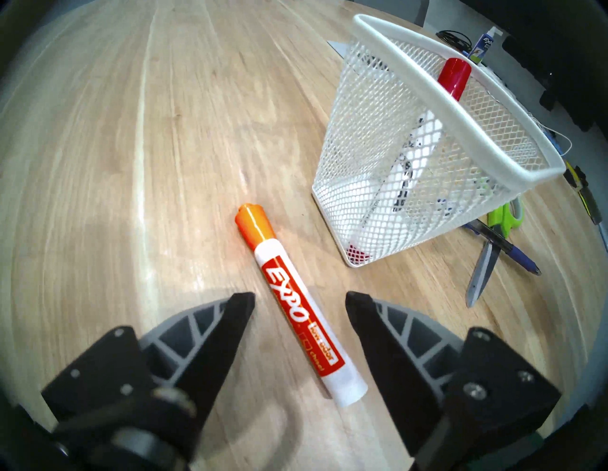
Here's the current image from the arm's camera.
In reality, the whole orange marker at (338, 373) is 0.6 in wide.
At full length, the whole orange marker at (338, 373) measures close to 4.7 in.
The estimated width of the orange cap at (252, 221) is 0.7 in.
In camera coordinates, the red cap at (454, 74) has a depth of 4.4 in.
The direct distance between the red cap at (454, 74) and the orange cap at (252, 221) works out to 5.7 in.
